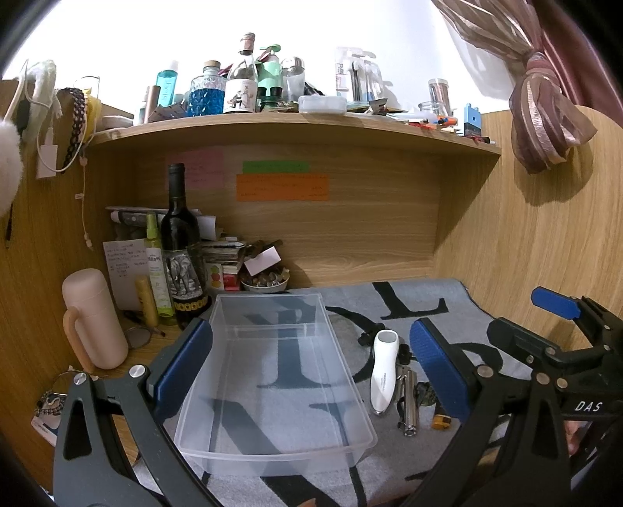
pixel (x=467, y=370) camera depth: 6.3 centimetres
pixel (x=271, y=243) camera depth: 51.6 centimetres
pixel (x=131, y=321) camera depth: 37.8 centimetres
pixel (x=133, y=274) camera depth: 36.9 centimetres
